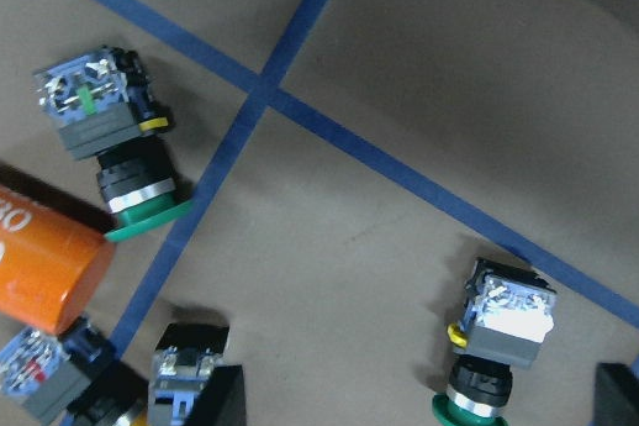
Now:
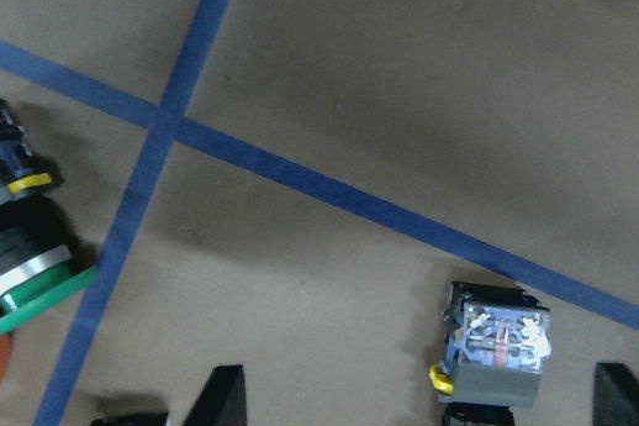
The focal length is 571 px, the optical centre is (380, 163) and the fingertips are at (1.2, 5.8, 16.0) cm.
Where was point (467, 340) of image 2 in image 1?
[484, 306]
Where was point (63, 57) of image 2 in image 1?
[188, 24]
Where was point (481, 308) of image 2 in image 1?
[500, 281]
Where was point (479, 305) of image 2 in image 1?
[498, 279]
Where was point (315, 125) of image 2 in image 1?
[384, 109]
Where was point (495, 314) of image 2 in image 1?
[511, 288]
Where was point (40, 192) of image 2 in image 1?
[157, 132]
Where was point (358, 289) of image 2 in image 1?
[398, 251]
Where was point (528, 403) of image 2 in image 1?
[527, 365]
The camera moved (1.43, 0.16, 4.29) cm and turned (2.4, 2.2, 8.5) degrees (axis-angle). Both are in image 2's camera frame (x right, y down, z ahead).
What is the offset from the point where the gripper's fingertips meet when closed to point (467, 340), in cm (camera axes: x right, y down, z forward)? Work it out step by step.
In image 1: (484, 306)
Lens distortion: small
Without the rotation = (484, 306) rotated by (-2.4, -2.2, -8.5) degrees = (484, 315)
Shift in y = 315 - 340 = -25 px
Pixels from centre = 315 - 163 = 152 px
Depth = (focal length × move down - pixels from centre × move ahead) / shift = (571 × 0.16 - 152 × 4.29) / (-25) = (91.36 - 652.08) / (-25) = -560.72 / (-25) = 22.4 cm
Right of the camera = (x - centre x) × depth / focal length = (467 - 380) × 22.4 / 571 = 3.4 cm
Down from the camera = (y - centre y) × depth / focal length = (340 - 163) × 22.4 / 571 = 6.9 cm
Offset = (right, down, depth) - fingertips = (3.4, 6.9, 22.4) - (1.2, 5.8, 16.0) = (2.2, 1.1, 6.4) cm
Between the fingers? no
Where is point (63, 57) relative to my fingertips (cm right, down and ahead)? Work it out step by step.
In image 1: (188, 24)
Lens distortion: small
Without the rotation = (188, 24) rotated by (-2.4, -2.2, -8.5) degrees = (148, 79)
Shift in x = 148 - 63 = 85 px
Pixels from centre = 148 - 380 = -232 px
Depth = (focal length × move right - pixels from centre × move ahead) / shift = (571 × 1.43 - (-232) × 4.29) / 85 = (816.53 - (-995.28)) / 85 = 1811.81 / 85 = 21.3 cm
Right of the camera = (x - centre x) × depth / focal length = (63 - 380) × 21.3 / 571 = -11.8 cm
Down from the camera = (y - centre y) × depth / focal length = (57 - 163) × 21.3 / 571 = -4.0 cm
Offset = (right, down, depth) - fingertips = (-11.8, -4.0, 21.3) - (1.2, 5.8, 16.0) = (-13.0, -9.8, 5.3) cm
Between the fingers? no
